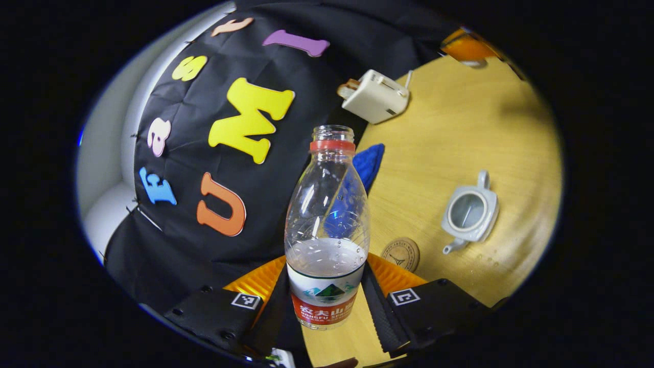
What distance separates point (x=419, y=269) from the camera? (in meters) Digits only.
Answer:
0.186
camera to point (x=211, y=102) distance pls
(in meters) Digits only.
Answer:
0.473
Answer this for the image: point (x=396, y=84) closer to the camera than point (x=208, y=155)? True or false?
Answer:
true
Tell me which of point (x=300, y=214) and point (x=266, y=227) sits nearer to the lens.
Answer:
point (x=300, y=214)
Depth estimate for point (x=372, y=74), please. (in meters) Digits only.
Answer:
0.352
